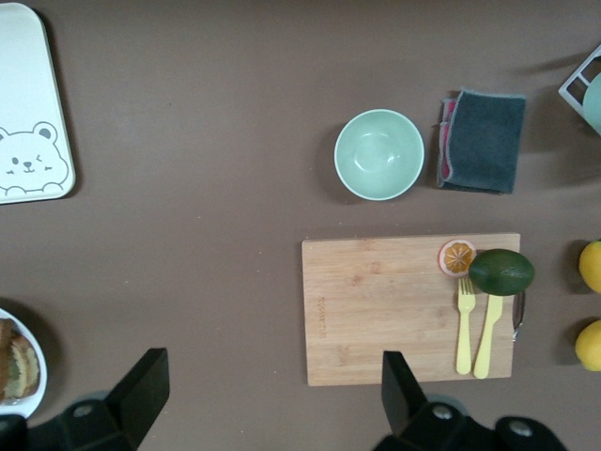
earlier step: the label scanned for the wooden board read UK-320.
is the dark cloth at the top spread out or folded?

folded up

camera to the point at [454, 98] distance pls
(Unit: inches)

20.5 inches.

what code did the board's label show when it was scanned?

the label read UK-320.

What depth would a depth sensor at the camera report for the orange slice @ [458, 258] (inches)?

21.4 inches.

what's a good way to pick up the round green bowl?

grip it gently by the rim

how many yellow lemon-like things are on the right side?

there are two of them.

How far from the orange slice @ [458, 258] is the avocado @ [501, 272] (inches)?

2.6 inches.

